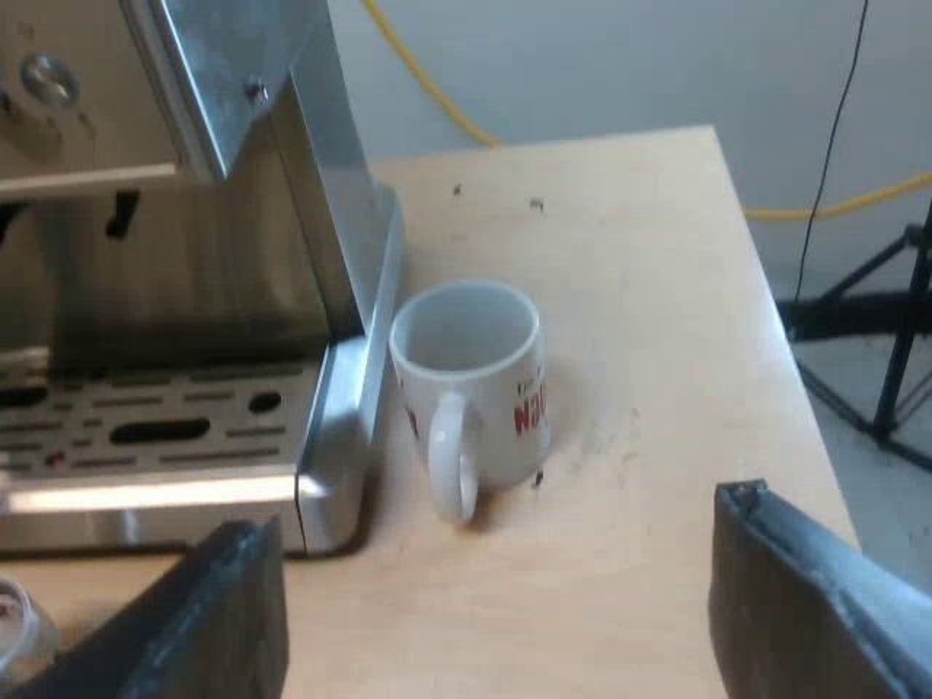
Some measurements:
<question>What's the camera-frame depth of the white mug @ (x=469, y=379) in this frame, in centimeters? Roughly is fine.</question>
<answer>It's about 45 centimeters away.</answer>
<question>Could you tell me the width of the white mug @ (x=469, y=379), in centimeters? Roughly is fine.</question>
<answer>Probably around 8 centimeters.</answer>
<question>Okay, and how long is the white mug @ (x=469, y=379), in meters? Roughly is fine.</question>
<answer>0.12 meters.</answer>
